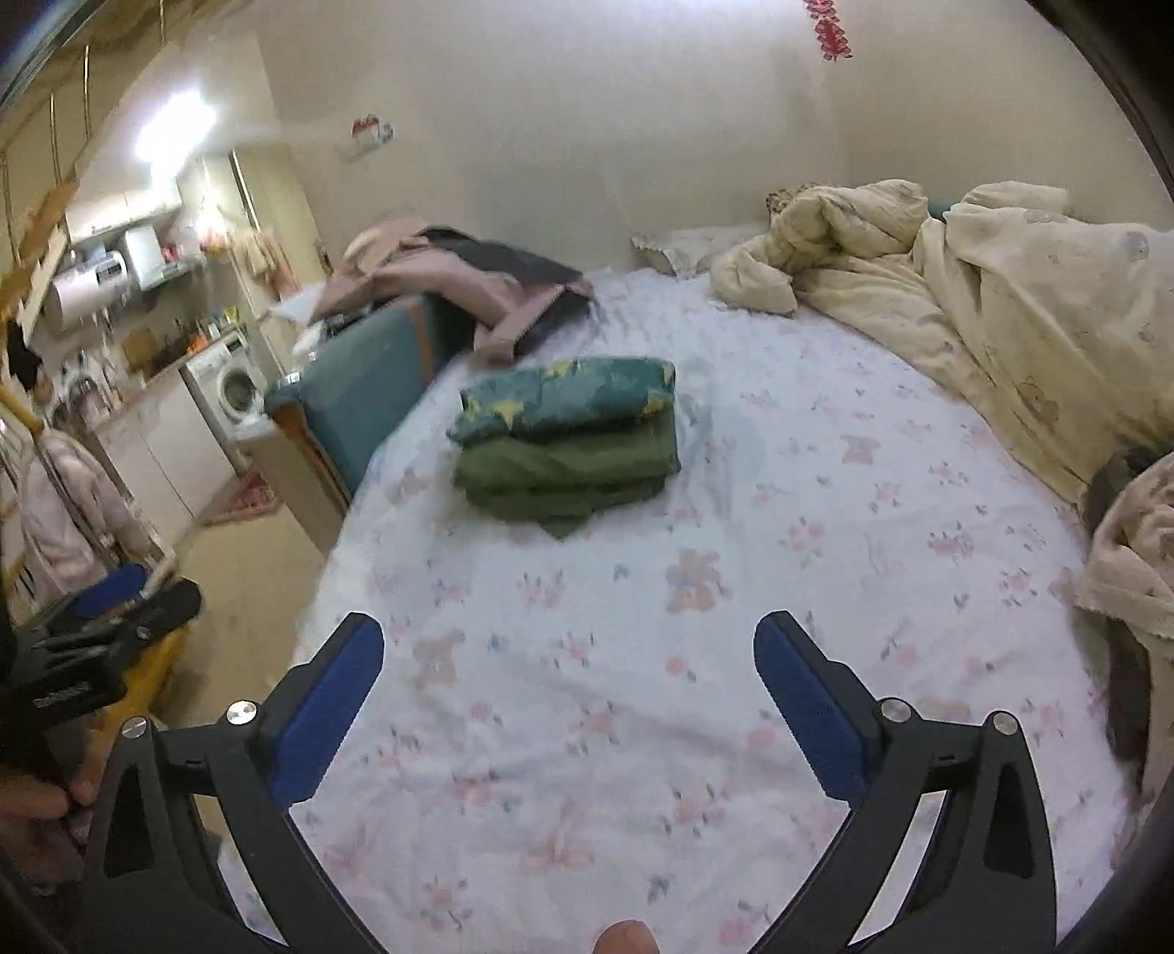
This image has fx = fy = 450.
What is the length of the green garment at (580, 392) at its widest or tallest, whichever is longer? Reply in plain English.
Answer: The actual length of the green garment at (580, 392) is close to 283 millimeters.
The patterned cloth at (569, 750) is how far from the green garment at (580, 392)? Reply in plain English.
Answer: The real-world distance between the green garment at (580, 392) and the patterned cloth at (569, 750) is approximately 382 millimeters.
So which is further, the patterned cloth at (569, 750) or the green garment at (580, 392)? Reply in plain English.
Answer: Of the patterned cloth at (569, 750) and the green garment at (580, 392), the camera is farther from the green garment.
